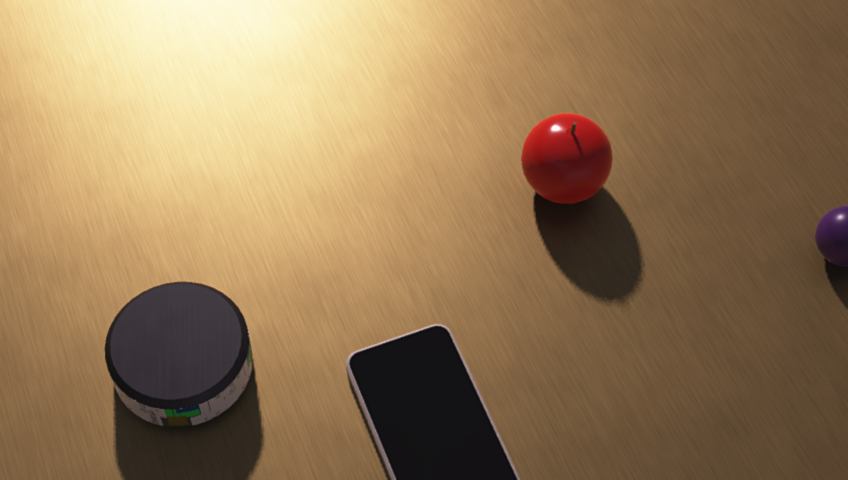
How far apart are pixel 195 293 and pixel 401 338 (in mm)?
129

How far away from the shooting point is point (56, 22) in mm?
897

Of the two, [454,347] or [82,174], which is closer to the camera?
[454,347]

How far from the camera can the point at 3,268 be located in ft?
2.57

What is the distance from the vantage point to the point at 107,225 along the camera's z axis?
805 mm

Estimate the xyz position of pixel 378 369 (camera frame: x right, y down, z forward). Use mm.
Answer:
(-28, 79, 746)

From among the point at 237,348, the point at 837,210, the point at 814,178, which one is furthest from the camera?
the point at 814,178

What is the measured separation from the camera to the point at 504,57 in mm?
894

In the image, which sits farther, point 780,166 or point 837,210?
point 780,166

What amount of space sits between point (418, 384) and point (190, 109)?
0.880 feet

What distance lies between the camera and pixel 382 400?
735mm

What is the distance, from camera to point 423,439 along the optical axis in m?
0.72

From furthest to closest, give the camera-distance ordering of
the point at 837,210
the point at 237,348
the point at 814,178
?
1. the point at 814,178
2. the point at 837,210
3. the point at 237,348

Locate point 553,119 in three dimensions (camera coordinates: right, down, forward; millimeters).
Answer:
(85, -79, 800)

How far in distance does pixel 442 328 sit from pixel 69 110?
31.2cm

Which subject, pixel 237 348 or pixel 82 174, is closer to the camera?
pixel 237 348

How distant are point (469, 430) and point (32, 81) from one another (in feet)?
1.33

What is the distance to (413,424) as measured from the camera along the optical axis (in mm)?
727

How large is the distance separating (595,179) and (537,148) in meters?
0.04

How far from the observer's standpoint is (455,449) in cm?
72.0

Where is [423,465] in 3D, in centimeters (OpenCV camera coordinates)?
(0.0, 13.2, 71.4)

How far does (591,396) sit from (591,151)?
158mm

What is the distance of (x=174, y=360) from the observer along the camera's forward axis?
2.346 ft
